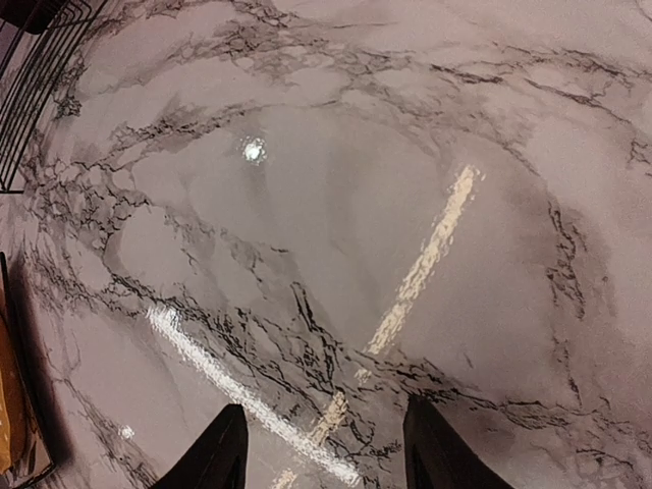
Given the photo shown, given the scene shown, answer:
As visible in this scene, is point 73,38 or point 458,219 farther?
point 73,38

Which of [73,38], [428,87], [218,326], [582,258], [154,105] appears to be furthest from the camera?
[73,38]

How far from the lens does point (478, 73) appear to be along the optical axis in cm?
12.2

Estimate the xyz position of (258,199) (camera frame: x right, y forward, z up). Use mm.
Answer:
(-27, 154, 19)

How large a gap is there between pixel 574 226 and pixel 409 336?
0.073 m

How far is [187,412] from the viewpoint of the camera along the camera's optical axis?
0.155 metres

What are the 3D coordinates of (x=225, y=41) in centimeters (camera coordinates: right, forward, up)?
(-5.5, 17.9, 11.8)

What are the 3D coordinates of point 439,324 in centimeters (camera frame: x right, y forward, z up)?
(4.3, 11.8, -2.9)

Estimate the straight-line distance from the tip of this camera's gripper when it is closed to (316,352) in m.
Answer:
0.041

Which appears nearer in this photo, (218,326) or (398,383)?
(398,383)

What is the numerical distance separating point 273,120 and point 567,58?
5.36 inches

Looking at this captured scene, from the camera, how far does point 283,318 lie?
142mm

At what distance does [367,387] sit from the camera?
0.124 meters

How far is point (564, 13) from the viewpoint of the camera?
0.107m

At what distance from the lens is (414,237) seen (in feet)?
0.411

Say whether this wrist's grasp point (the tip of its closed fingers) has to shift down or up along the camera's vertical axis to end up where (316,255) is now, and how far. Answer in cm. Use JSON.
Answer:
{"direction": "up", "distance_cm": 4.6}

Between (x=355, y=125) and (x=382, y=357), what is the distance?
93 mm

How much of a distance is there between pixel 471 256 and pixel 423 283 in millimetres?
20

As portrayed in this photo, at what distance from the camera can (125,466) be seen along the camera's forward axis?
172mm

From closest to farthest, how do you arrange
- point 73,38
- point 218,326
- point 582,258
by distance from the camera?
point 582,258, point 218,326, point 73,38

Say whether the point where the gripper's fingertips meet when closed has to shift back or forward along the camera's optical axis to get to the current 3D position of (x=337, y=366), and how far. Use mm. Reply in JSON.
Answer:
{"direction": "forward", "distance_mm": 36}

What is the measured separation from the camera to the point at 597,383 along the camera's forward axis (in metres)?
0.091

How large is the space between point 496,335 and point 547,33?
12.9cm

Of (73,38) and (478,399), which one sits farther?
(73,38)

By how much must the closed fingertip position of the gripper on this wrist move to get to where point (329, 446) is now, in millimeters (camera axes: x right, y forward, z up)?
(2, 33, -32)

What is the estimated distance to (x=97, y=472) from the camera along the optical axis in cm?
18.4

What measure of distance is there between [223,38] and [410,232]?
0.158 m
